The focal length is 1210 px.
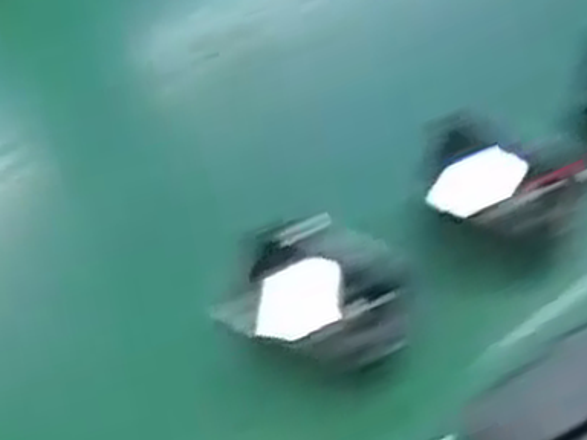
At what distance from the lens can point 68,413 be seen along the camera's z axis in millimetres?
768

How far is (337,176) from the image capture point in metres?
0.864

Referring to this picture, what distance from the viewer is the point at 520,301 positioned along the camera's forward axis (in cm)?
52.9

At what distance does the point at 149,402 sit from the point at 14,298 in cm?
10.9

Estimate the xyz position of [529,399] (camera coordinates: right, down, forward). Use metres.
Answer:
(0.090, 0.068, 0.455)

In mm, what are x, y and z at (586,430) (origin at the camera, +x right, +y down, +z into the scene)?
(109, 78, 444)

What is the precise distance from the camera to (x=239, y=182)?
0.843m

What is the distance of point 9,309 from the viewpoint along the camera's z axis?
767 millimetres

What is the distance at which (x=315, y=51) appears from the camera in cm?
84.7

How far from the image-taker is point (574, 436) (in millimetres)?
445

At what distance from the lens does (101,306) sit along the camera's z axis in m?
0.790

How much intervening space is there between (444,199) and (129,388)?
348 mm

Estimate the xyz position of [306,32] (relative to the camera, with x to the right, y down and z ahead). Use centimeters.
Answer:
(0.9, -13.1, 84.4)

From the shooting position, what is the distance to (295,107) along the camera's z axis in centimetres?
85.1
